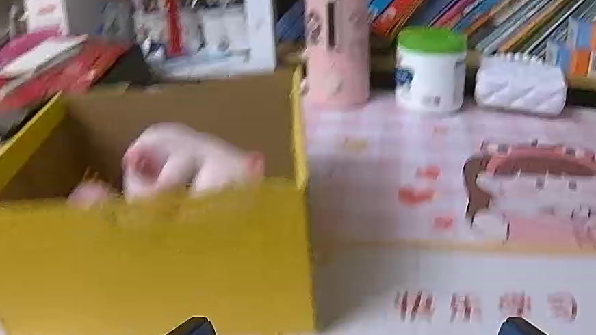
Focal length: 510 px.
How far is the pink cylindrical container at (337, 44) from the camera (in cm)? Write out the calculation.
Physical span ≈ 8.3 cm
Edges: (305, 44), (369, 43)
Apparent span = √((369 - 305)² + (44 - 43)²) = 64 px
Depth = focal length × physical span / apparent span = 510 × 8.3 / 64 = 66.1 cm
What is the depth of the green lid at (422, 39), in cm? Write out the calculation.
Physical span ≈ 8.7 cm
Edges: (397, 38), (466, 43)
Apparent span = √((466 - 397)² + (43 - 38)²) = 69 px
Depth = focal length × physical span / apparent span = 510 × 8.7 / 69 = 64.3 cm
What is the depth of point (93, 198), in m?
0.389
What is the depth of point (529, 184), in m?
0.504
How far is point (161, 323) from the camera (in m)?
0.311
